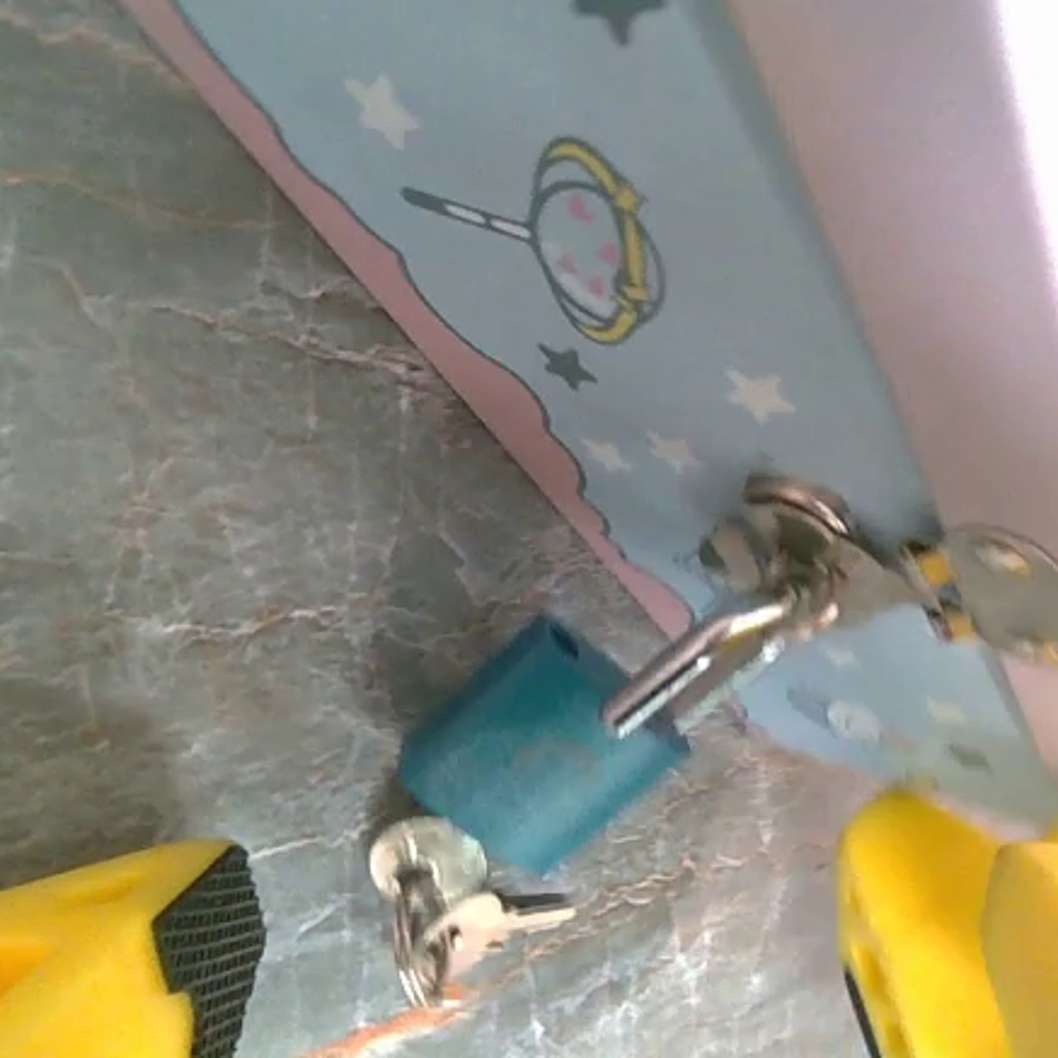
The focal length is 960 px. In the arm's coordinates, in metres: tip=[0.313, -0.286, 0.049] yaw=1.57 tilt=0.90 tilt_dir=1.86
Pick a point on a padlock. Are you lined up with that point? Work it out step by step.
Padlock: at (545, 768)
Spot straight below the gripper: (456, 813)
Gap right in the image ~ 0.008 m
Gap up in the image ~ 0.005 m
Image right, in the arm's axes = (cos(yaw), sin(yaw)) = (cos(1.57), sin(1.57)) = (0.001, 1.000)
Image up, in the arm's axes = (-sin(yaw), cos(yaw)) = (-1.000, 0.001)
Move = gap right * image right + gap up * image up = 0.008 * (0.001, 1.000) + 0.005 * (-1.000, 0.001) = (-0.005, 0.008) m
Goal = tip + move = (0.313, -0.286) + (-0.005, 0.008) = (0.308, -0.278) m
Distance to move = sqrt((-0.005)**2 + 0.008**2) = 0.009 m
Lined up (within 0.02 m)? 0.009 < 0.02, so yes
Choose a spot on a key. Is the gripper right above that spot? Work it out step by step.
Key: at (463, 906)
Spot straight below the gripper: (456, 813)
Gap right in the image ~ 0.009 m
Gap up in the image ~ -0.022 m
Image right, in the arm's axes = (cos(yaw), sin(yaw)) = (cos(1.57), sin(1.57)) = (0.001, 1.000)
Image up, in the arm's axes = (-sin(yaw), cos(yaw)) = (-1.000, 0.001)
Move = gap right * image right + gap up * image up = 0.009 * (0.001, 1.000) + (-0.022) * (-1.000, 0.001) = (0.022, 0.009) m
Goal = tip + move = (0.313, -0.286) + (0.022, 0.009) = (0.335, -0.277) m
Distance to move = sqrt(0.022**2 + 0.009**2) = 0.024 m
Lined up (within 0.02 m)? 0.024 >= 0.02, so no
